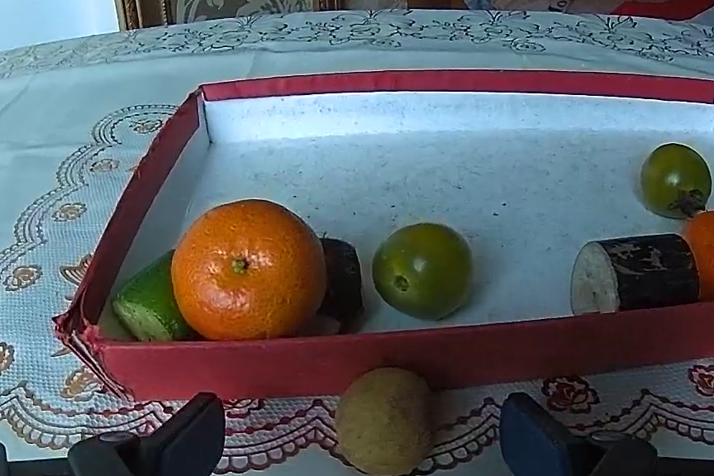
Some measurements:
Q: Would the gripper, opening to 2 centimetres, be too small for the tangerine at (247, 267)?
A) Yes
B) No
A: A) Yes
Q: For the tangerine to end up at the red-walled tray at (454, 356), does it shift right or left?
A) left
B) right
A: B) right
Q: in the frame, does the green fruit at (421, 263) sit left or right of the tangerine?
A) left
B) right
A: B) right
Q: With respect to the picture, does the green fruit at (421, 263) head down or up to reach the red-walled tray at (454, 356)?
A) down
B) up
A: A) down
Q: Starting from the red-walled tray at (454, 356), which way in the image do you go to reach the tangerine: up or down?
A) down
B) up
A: B) up
